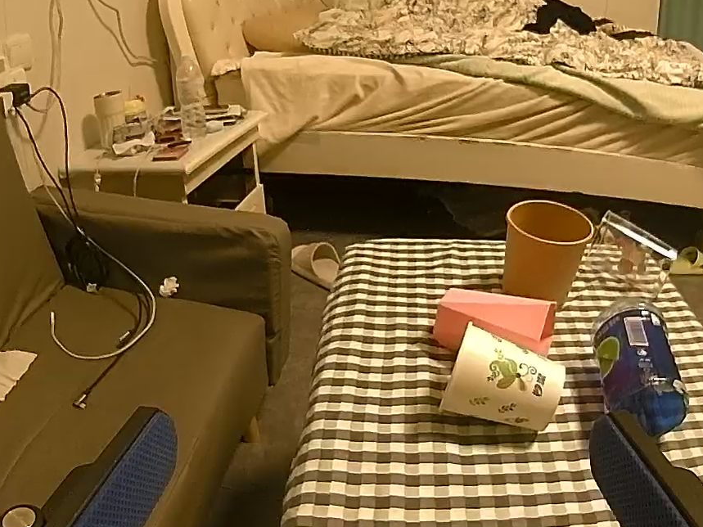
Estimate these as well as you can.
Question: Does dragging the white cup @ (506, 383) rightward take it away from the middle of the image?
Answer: yes

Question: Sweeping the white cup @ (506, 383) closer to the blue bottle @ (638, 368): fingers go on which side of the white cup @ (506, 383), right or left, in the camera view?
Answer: left

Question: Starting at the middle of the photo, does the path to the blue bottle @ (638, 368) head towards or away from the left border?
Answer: away from

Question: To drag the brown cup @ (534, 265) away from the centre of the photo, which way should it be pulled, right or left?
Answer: right

